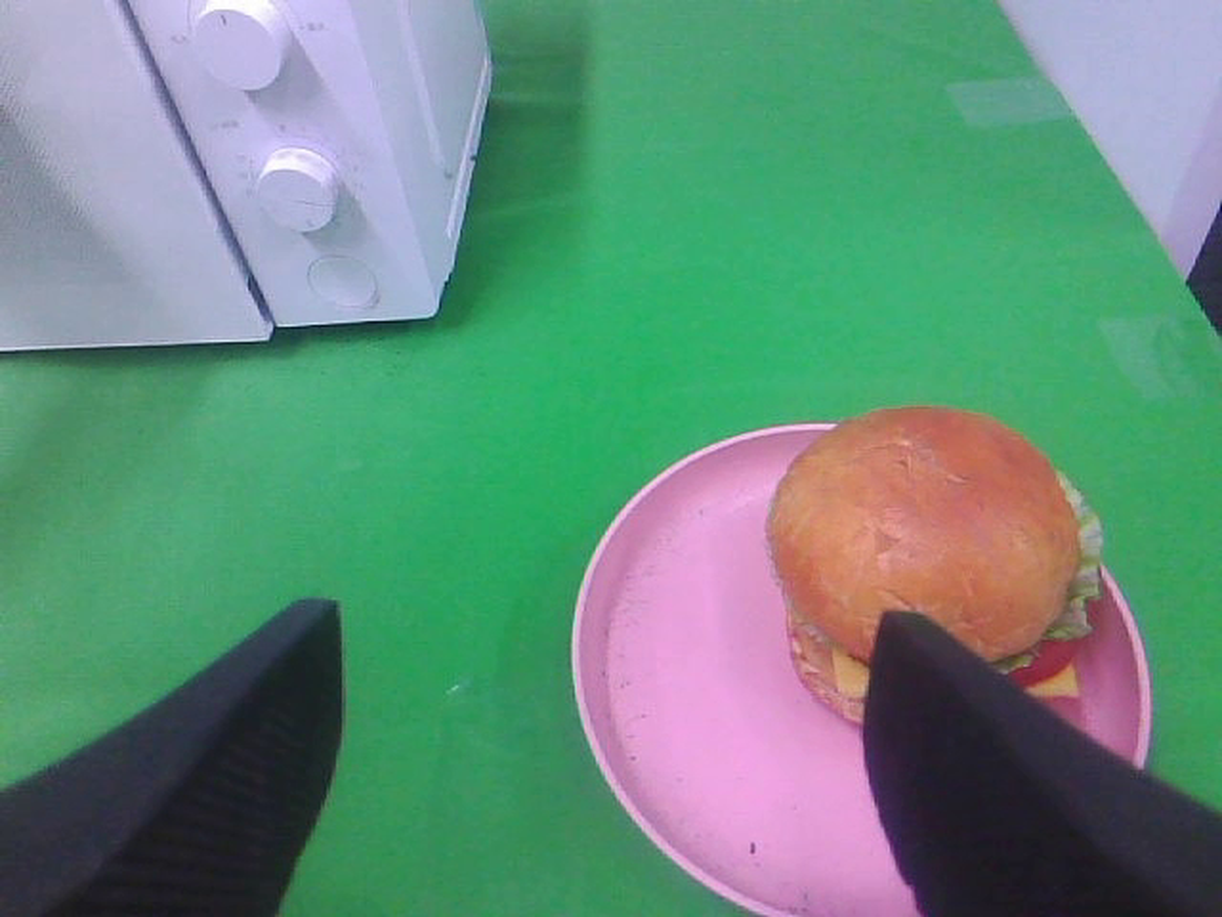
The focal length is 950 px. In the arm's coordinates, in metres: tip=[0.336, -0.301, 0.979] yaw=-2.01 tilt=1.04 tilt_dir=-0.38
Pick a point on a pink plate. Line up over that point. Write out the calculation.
Pink plate: pixel (695, 728)
Where the gripper would land: below the image
Offset right in the image ≈ 0.013 m
Offset up in the image ≈ 0.082 m
Image right, in the arm's axes = (cos(yaw), sin(yaw)) = (cos(-2.01), sin(-2.01)) = (-0.425, -0.905)
Image up, in the arm's axes = (-sin(yaw), cos(yaw)) = (0.905, -0.425)
Move = offset right × image right + offset up × image up = 0.013 × (-0.425, -0.905) + 0.082 × (0.905, -0.425) = (0.069, -0.047) m
Target = tip + move = (0.336, -0.301) + (0.069, -0.047) = (0.405, -0.348) m
Length of the move = √(0.069² + (-0.047)²) = 0.083 m
Lined up before moving (within 0.02 m)? 0.083 ≥ 0.02, so no
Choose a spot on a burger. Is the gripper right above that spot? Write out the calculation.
Burger: pixel (927, 533)
Where the gripper would land: below the image
Offset right in the image ≈ 0.087 m
Offset up in the image ≈ 0.106 m
Image right, in the arm's axes = (cos(yaw), sin(yaw)) = (cos(-2.01), sin(-2.01)) = (-0.425, -0.905)
Image up, in the arm's axes = (-sin(yaw), cos(yaw)) = (0.905, -0.425)
Move = offset right × image right + offset up × image up = 0.087 × (-0.425, -0.905) + 0.106 × (0.905, -0.425) = (0.059, -0.124) m
Target = tip + move = (0.336, -0.301) + (0.059, -0.124) = (0.395, -0.425) m
Length of the move = √(0.059² + (-0.124)²) = 0.137 m
Lined up (within 0.02 m)? 0.137 ≥ 0.02, so no
